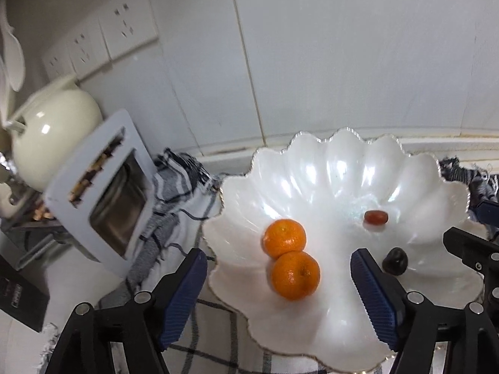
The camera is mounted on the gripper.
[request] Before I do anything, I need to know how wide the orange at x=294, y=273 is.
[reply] 4.6cm
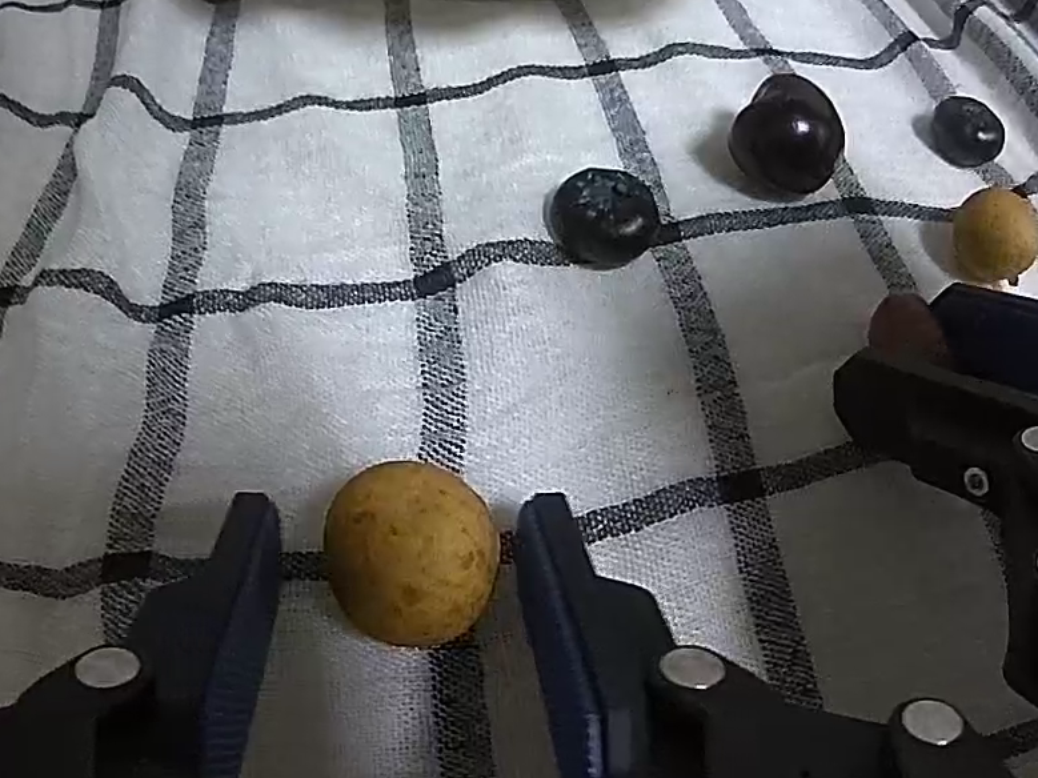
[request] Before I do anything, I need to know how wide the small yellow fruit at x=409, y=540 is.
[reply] 2.4cm
